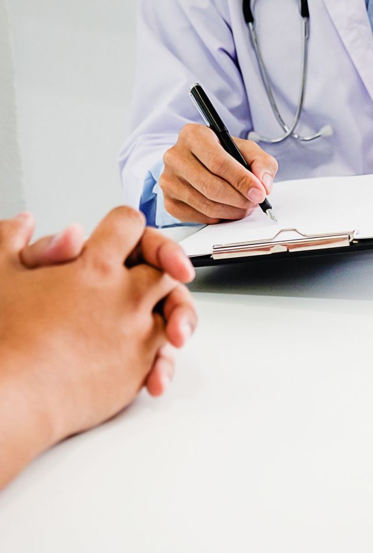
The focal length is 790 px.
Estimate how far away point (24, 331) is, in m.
0.42
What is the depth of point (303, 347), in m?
0.48
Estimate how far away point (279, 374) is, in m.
0.46
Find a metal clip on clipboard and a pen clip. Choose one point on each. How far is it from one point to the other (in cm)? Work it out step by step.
Metal clip on clipboard: at (283, 245), depth ≈ 53.7 cm
Pen clip: at (199, 109), depth ≈ 73.3 cm
Difference in the image plane ≈ 14.5 cm
Depth difference = 73.3 − 53.7 = 19.6 cm
Distance = √(difference in the image plane² + depth difference²) = √(14.5² + 19.6²) = 24.4 cm
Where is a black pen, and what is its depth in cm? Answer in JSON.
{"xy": [222, 135], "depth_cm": 73.2}
